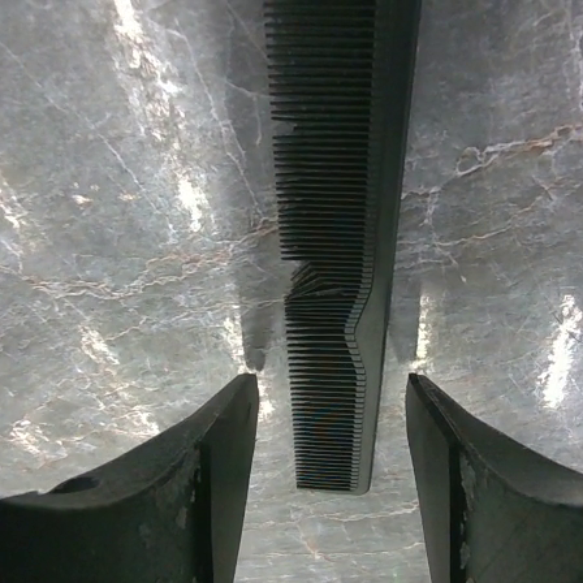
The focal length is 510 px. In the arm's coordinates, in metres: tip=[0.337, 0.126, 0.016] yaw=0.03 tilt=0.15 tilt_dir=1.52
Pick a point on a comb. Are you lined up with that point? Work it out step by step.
Comb: pixel (342, 55)
Spot straight below the gripper: (331, 375)
Gap right in the image ≈ 0.004 m
Gap up in the image ≈ 0.088 m
Image right, in the arm's axes = (cos(yaw), sin(yaw)) = (cos(0.03), sin(0.03)) = (1.000, 0.030)
Image up, in the arm's axes = (-sin(yaw), cos(yaw)) = (-0.030, 1.000)
Move = gap right × image right + gap up × image up = 0.004 × (1.000, 0.030) + 0.088 × (-0.030, 1.000) = (0.001, 0.088) m
Goal = tip + move = (0.337, 0.126) + (0.001, 0.088) = (0.338, 0.214) m
Length of the move = √(0.001² + 0.088²) = 0.088 m
Lined up (within 0.02 m)? 0.088 ≥ 0.02, so no
